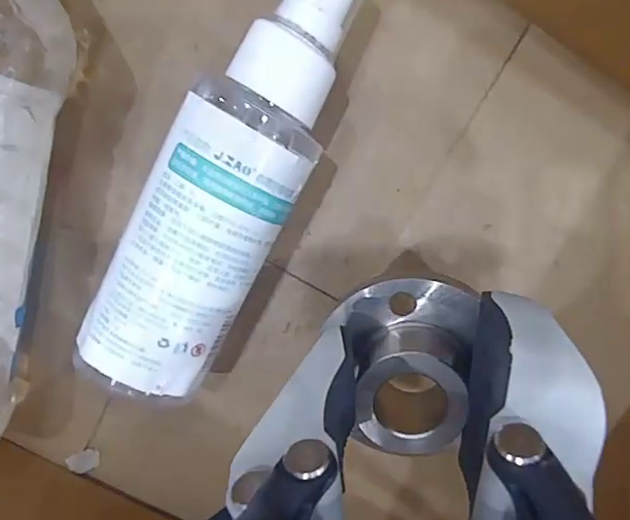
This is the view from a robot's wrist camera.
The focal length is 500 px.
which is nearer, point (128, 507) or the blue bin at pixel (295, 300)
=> No blue bin in this image
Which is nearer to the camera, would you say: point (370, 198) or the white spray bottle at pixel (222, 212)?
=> The white spray bottle at pixel (222, 212)
